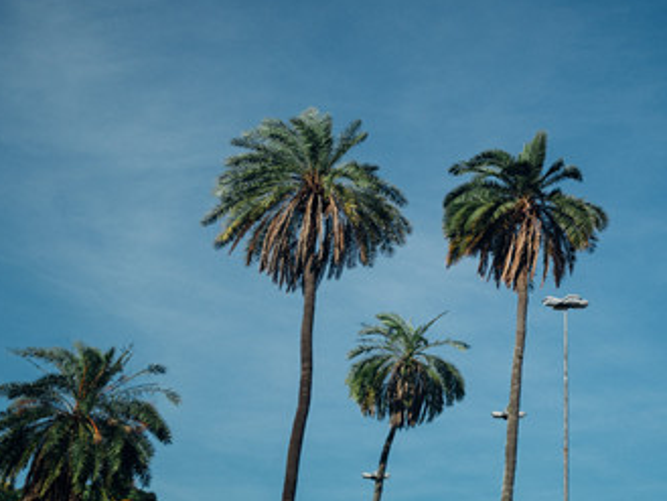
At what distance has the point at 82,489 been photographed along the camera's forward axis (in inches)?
2149

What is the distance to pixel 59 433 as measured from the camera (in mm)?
53539

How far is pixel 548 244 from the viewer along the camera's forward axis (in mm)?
45880

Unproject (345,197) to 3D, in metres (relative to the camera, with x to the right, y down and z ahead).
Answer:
(0.50, -2.04, 46.30)

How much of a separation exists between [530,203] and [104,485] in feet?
75.9

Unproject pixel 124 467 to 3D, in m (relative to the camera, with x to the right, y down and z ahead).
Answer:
(-9.08, 9.60, 55.46)

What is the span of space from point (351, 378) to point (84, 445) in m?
13.7

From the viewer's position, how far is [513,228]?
46098mm

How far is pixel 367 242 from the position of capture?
1848 inches

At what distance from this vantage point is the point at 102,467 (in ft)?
182

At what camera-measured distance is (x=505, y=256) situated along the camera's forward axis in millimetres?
46039

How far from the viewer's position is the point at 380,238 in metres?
47.5

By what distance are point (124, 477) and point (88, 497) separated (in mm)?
9695

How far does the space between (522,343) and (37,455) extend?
72.0 feet

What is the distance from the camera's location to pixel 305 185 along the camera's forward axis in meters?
46.9

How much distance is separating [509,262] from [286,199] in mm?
8993

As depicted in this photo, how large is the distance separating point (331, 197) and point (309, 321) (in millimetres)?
4807

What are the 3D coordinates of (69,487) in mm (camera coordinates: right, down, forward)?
(-11203, 10236, 54525)
